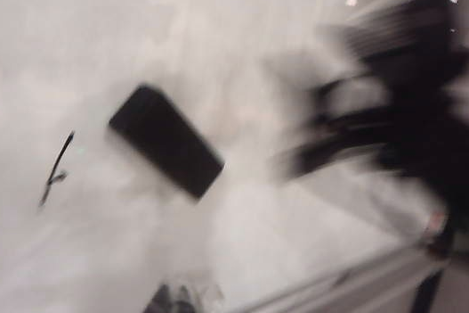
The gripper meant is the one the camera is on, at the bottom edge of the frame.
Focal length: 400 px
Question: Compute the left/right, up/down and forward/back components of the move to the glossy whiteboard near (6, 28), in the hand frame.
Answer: 13cm left, then 1cm up, then 21cm forward

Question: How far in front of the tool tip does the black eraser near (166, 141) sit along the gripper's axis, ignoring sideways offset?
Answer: 27cm

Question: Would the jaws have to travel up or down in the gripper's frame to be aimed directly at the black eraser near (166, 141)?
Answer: down

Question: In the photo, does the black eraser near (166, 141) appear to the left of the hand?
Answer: yes

